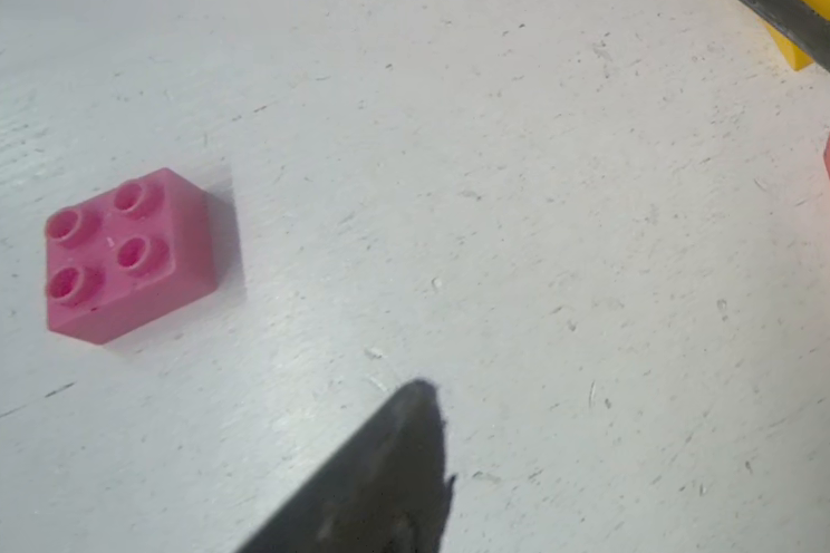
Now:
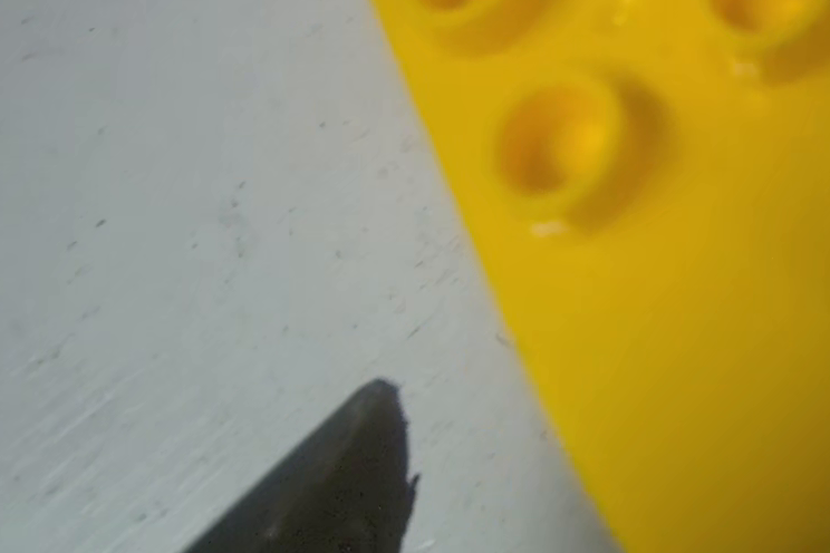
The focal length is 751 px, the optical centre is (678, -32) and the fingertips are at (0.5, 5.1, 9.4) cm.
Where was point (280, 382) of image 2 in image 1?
[627, 157]
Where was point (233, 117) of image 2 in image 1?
out of view
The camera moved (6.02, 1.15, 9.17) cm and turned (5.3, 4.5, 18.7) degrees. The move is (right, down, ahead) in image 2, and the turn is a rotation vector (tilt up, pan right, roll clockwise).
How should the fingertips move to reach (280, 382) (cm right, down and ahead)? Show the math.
Same point in image 1: (627, 157)
Lens distortion: small
Without the rotation = (627, 157) rotated by (-5.3, -4.5, -18.7) degrees = (643, 249)
Disparity in x = 643 - 280 = 363 px
Pixels from centre = 643 - 678 = -35 px
Depth = (focal length * move right - pixels from centre * move ahead) / disparity = (751 * 6.02 - (-35) * 9.17) / 363 = (4521.02 - (-320.95)) / 363 = 4841.97 / 363 = 13.3 cm
Right of the camera ~ -7.1 cm
Down from the camera ~ 6.9 cm
Offset = (right, down, depth) - fingertips = (-7.1, 6.9, 13.3) - (0.5, 5.1, 9.4) = (-7.6, 1.8, 3.9) cm
Is that point where the fingertips would close? no
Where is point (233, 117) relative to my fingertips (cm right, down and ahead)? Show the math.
Same point in image 1: out of view, so can't triangulate
Estimated depth ~ 16.8 cm
Right of the camera ~ -10.0 cm
Down from the camera ~ 3.1 cm
Offset = (right, down, depth) - fingertips = (-10.0, 3.1, 16.8) - (0.5, 5.1, 9.4) = (-10.5, -2.0, 7.4) cm
Is that point where the fingertips would close? no
